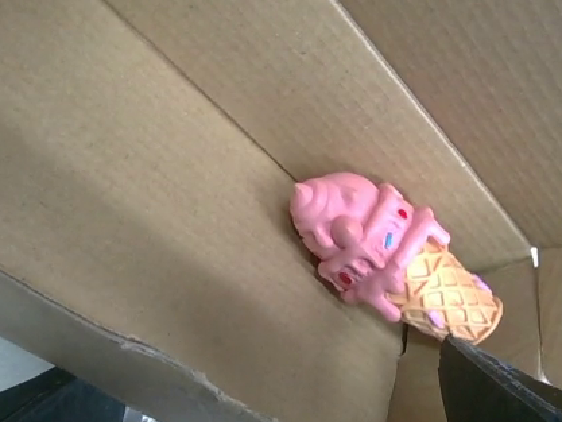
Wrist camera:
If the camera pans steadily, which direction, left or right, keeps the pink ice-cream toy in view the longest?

right

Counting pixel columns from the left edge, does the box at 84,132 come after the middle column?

no

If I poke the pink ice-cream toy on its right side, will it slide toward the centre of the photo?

yes

